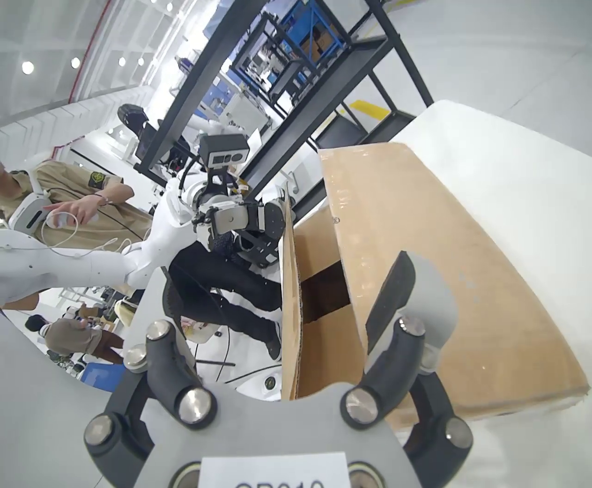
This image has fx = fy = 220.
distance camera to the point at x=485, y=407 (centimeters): 12.7
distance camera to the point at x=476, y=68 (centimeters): 123.9
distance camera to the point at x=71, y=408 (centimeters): 36.0
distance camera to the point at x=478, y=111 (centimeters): 41.0
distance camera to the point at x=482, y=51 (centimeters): 125.9
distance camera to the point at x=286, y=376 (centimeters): 25.2
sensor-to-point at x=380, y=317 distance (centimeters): 8.5
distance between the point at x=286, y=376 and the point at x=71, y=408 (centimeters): 42.0
